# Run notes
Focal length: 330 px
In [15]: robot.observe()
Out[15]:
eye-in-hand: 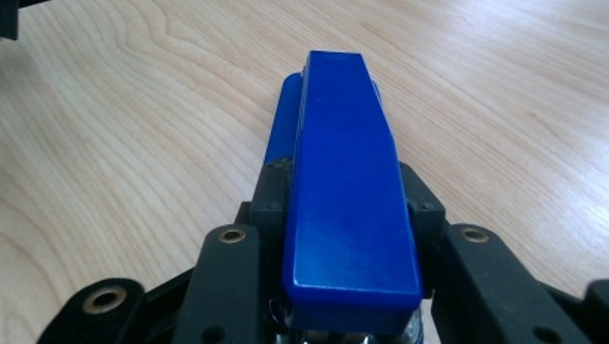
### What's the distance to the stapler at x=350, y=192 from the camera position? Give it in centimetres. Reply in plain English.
Approximately 7.5 cm.

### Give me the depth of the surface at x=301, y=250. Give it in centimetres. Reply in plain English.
Somewhere near 6.5 cm.

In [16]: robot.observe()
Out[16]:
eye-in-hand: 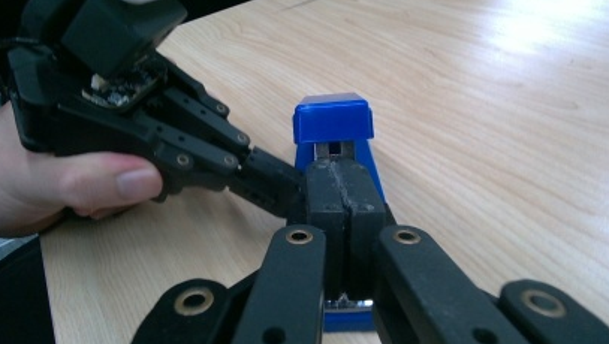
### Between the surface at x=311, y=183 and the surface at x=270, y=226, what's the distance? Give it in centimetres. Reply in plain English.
About 10.6 cm, straight-line.

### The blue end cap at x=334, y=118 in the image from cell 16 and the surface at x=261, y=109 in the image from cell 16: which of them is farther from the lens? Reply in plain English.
The surface at x=261, y=109 in the image from cell 16 sits farther back.

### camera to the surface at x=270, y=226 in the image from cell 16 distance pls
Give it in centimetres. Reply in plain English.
Depth: 19.3 cm.

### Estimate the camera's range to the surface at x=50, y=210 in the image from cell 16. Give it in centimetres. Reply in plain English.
Around 15.2 cm.

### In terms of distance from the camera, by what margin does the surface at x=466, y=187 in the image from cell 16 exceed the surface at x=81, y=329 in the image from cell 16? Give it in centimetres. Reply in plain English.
Around 3.5 cm deeper.

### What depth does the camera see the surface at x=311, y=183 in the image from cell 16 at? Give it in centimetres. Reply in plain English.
Somewhere near 9.3 cm.

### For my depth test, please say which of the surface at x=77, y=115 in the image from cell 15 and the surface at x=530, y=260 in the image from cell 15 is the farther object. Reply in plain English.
I'd go with the surface at x=77, y=115 in the image from cell 15.

